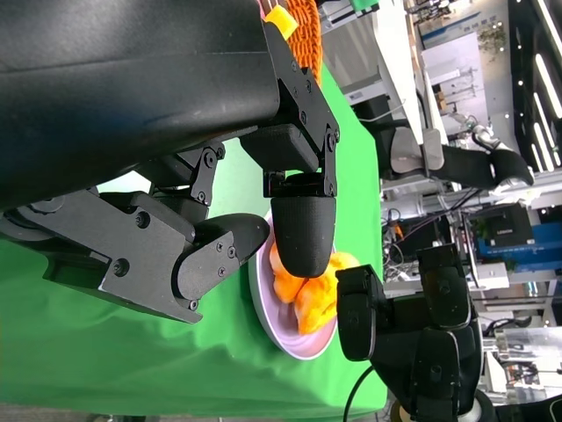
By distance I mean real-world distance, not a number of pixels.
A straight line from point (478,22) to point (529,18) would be 58.6 centimetres long.
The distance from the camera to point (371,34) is 96.9 centimetres.
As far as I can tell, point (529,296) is 446.8 centimetres from the camera.
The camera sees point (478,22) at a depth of 471.1 centimetres.
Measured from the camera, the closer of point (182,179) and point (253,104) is point (253,104).
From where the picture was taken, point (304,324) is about 38.0 centimetres away.
